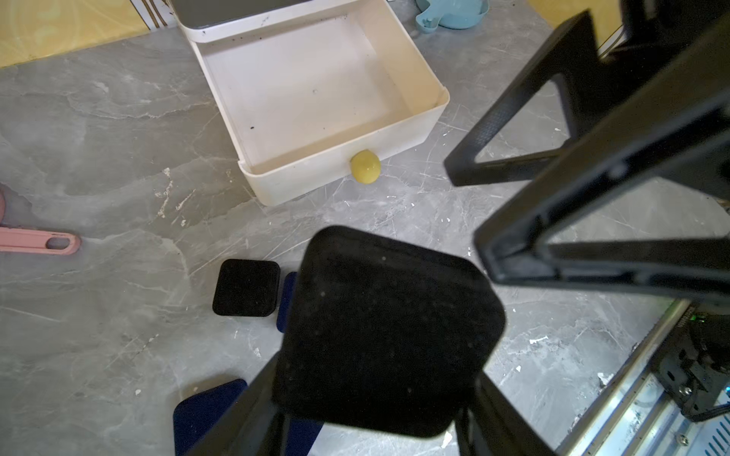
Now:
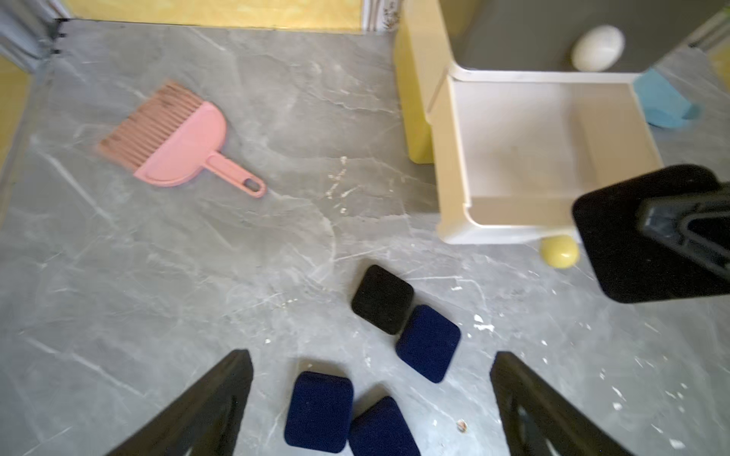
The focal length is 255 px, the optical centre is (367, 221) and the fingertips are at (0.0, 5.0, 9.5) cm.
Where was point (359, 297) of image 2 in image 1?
[218, 299]
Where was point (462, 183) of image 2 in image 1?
[234, 144]
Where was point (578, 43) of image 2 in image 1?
out of view
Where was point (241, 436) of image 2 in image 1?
out of view
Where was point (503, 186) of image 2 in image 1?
[314, 131]
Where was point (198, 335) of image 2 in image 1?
[47, 431]
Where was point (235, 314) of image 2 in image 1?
[87, 386]
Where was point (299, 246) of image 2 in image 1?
[143, 281]
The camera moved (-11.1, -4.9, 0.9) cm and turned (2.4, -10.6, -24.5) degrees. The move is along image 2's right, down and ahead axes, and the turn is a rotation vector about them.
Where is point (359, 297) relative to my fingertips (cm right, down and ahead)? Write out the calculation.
Match in image 1: (218, 299)
Lens distortion: small
Corrected for the turn = (218, 299) rotated by (-2.4, 10.6, 24.5) degrees = (255, 249)
Disparity in x = 255 − 359 = -104 px
Pixels from centre = 255 − 367 = -112 px
Depth = (focal length × move right − pixels from centre × move ahead) / disparity = (255 × (-11.1) − (-112) × 0.9) / (-104) = (-2830.5 − (-100.8)) / (-104) = -2729.7 / (-104) = 26.2 cm
Right of the camera ≈ -0.8 cm
Down from the camera ≈ 7.4 cm
From the fingertips = (right, down, depth) − fingertips = (-0.8, 7.4, 26.2) − (0.0, 5.0, 9.5) = (-0.8, 2.4, 16.7) cm
Between the fingers? no
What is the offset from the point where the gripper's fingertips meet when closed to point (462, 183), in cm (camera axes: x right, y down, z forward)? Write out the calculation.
Match in image 1: (234, 144)
Lens distortion: small
Corrected for the turn = (234, 144) rotated by (-2.4, 10.6, 24.5) degrees = (327, 125)
Disparity in x = 327 − 462 = -135 px
Pixels from centre = 327 − 367 = -40 px
Depth = (focal length × move right − pixels from centre × move ahead) / disparity = (255 × (-11.1) − (-40) × 0.9) / (-135) = (-2830.5 − (-36)) / (-135) = -2794.5 / (-135) = 20.7 cm
Right of the camera ≈ 7.8 cm
Down from the camera ≈ -2.8 cm
From the fingertips = (right, down, depth) − fingertips = (7.8, -2.8, 20.7) − (0.0, 5.0, 9.5) = (7.8, -7.8, 11.2) cm
Between the fingers? no
